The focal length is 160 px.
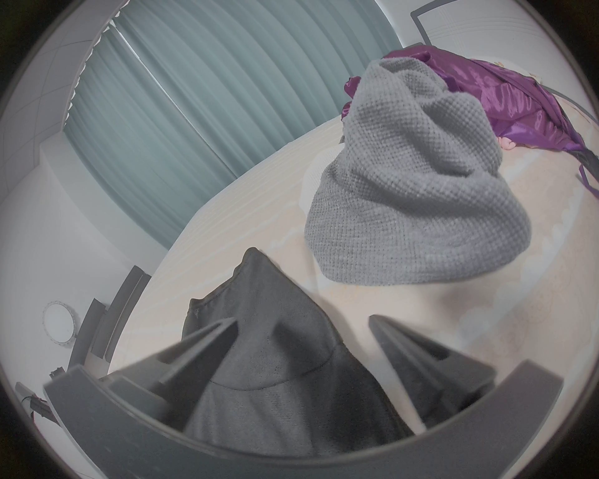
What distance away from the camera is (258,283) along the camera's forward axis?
158mm

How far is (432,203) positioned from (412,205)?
1.2cm

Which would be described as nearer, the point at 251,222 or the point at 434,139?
the point at 434,139

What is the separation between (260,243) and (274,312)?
11.9 cm

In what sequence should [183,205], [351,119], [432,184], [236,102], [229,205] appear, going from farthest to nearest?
[183,205] > [236,102] > [229,205] > [351,119] > [432,184]

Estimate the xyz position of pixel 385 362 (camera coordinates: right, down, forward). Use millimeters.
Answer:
(47, 67, 68)

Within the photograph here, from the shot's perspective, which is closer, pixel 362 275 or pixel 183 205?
pixel 362 275

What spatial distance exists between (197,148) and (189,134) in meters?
0.14

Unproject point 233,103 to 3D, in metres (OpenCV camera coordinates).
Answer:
(-0.487, -1.009, 0.929)

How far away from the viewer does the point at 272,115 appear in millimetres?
1003

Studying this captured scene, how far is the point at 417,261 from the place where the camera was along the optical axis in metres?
0.07

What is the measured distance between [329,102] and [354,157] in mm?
1308

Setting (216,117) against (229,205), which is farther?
(216,117)

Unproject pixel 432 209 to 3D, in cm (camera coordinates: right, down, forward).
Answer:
(7.0, -1.6, 6.9)

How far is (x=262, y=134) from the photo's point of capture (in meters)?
1.09

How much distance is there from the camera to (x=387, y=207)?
0.298ft

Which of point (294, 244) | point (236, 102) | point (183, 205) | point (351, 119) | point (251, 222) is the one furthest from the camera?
point (183, 205)

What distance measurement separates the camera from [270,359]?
97 mm

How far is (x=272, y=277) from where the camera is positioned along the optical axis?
0.15 meters

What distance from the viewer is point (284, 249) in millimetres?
185

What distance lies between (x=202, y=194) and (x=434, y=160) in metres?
1.74

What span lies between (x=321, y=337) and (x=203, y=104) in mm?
1566

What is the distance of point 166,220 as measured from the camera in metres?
1.60
